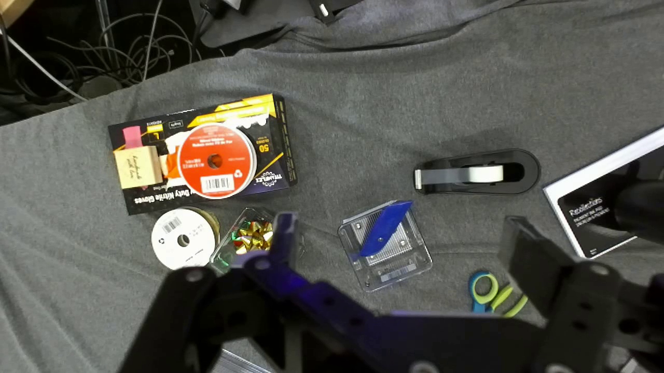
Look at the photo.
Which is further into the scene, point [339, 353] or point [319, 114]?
Point [319, 114] sits farther back.
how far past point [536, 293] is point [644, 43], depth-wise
I'd say 40.0 centimeters.
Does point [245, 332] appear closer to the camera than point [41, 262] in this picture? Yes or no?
Yes
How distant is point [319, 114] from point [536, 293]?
They're about 47.2 centimeters apart.
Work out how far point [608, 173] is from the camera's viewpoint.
55.5 centimeters.
